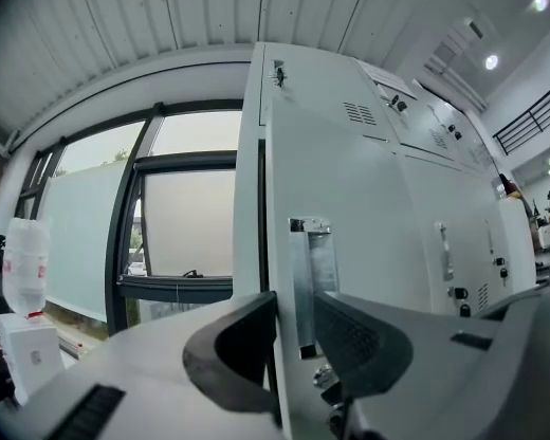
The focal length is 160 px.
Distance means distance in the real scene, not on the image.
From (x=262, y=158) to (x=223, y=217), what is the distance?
3.005ft

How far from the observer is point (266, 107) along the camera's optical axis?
0.813ft

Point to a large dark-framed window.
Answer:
(179, 225)

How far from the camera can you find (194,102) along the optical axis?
122.9cm

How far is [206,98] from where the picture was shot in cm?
121.1

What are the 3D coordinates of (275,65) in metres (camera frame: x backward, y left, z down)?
(-0.301, 0.010, -0.387)

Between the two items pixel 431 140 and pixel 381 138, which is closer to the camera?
pixel 381 138

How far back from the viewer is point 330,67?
0.325m

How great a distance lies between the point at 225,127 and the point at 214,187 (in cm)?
58.7

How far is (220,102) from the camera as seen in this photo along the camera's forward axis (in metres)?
1.250

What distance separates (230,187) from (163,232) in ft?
1.879

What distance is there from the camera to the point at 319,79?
294 millimetres

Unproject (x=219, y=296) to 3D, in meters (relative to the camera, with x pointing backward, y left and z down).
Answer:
(-0.793, 0.298, 0.405)

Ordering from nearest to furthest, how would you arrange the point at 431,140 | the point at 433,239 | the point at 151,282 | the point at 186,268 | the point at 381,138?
the point at 433,239, the point at 381,138, the point at 431,140, the point at 151,282, the point at 186,268

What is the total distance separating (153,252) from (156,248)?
36mm

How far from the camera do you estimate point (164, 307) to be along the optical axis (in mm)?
915

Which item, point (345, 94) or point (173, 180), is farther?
point (173, 180)

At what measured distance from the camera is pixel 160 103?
1.148 m
